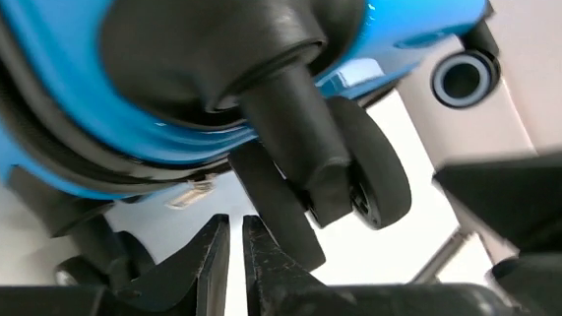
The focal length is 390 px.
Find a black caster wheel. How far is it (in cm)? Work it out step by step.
Position in the image: (467, 76)
Opposite edges: (466, 50), (466, 107)
Span in the image = 107 - 50 = 57 px
Physical span ≈ 5.4 cm
Depth = focal length * physical span / span in the image = 390 * 5.4 / 57 = 36.9 cm
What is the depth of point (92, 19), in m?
0.13
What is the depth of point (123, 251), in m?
0.24
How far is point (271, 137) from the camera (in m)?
0.12
